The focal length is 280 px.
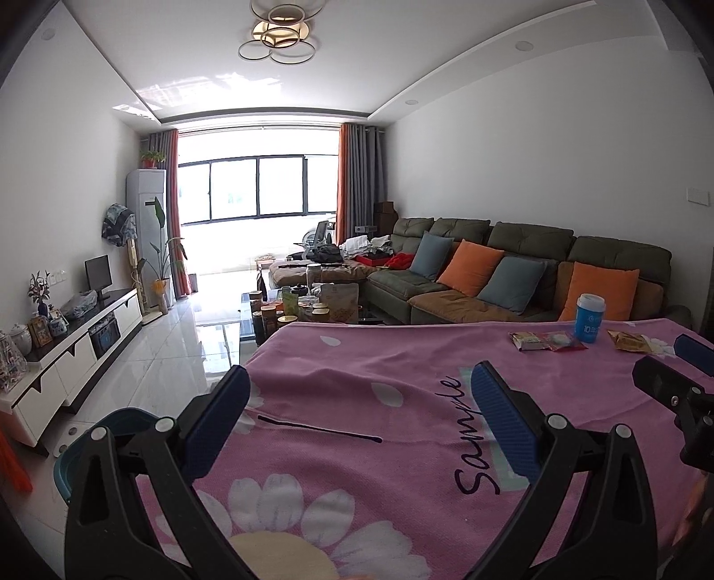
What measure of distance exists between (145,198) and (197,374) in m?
2.256

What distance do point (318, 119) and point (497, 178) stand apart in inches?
100.69

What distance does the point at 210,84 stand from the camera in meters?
1.807

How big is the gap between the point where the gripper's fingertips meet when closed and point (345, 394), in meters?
0.151

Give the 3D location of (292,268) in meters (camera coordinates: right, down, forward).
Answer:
(-0.650, -0.188, 2.569)

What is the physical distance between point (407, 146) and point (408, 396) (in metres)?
3.536

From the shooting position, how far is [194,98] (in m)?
1.982

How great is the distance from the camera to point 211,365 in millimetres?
1594

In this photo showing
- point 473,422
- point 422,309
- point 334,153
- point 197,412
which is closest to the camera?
point 197,412

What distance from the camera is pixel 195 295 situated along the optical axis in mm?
3204

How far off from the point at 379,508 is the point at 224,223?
4.972 m

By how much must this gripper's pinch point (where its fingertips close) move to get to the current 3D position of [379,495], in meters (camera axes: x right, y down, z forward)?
(0.013, 0.107, 0.018)

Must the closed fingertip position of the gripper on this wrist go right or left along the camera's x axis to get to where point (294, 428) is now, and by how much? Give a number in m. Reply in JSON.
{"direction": "left", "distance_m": 0.058}

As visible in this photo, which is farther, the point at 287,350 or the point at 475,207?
the point at 475,207

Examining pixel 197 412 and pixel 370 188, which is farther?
pixel 370 188

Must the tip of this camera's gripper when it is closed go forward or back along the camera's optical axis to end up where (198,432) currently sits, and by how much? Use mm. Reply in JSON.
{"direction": "back", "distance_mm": 69}

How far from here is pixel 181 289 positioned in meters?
3.002

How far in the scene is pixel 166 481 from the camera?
3.8cm

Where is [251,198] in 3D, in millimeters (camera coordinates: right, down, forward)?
(-1969, -1597, 4458)

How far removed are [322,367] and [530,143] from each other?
2147 mm

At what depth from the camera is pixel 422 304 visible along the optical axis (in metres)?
1.660

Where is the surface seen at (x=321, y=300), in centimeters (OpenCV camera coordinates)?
(-16.7, 5.4, 115.1)

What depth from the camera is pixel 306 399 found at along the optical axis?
0.256 metres

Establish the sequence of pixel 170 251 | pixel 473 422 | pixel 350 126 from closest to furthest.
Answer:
pixel 473 422 → pixel 170 251 → pixel 350 126

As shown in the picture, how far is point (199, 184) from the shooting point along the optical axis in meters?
3.952

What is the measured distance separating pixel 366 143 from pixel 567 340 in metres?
3.843
